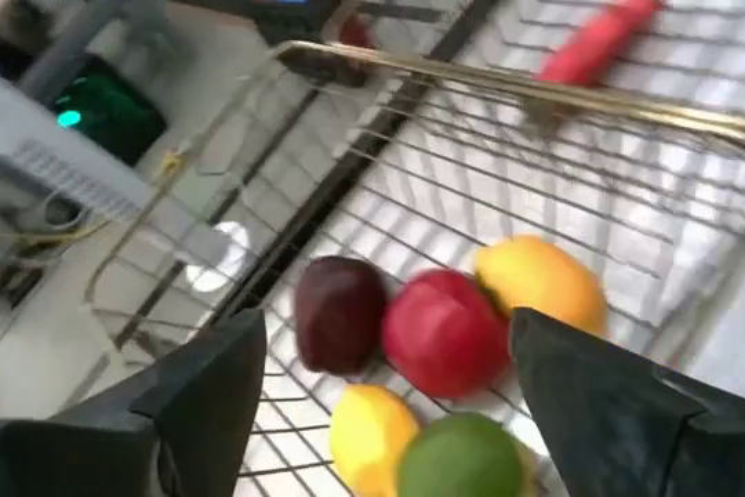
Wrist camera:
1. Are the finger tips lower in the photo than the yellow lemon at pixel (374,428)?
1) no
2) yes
1
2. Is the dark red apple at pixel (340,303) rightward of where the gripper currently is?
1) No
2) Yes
1
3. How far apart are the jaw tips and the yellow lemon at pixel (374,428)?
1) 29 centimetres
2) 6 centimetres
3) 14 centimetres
3
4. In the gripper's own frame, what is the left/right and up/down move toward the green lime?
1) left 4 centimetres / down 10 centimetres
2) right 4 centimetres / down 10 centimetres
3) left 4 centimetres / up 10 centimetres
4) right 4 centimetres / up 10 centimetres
2
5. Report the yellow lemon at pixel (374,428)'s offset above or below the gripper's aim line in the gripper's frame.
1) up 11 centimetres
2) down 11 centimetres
2
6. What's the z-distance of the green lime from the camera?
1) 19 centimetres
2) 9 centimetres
1
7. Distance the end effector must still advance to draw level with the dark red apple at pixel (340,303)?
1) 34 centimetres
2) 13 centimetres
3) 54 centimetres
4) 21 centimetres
2
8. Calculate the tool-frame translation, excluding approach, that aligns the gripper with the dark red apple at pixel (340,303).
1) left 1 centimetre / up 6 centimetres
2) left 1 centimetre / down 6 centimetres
2
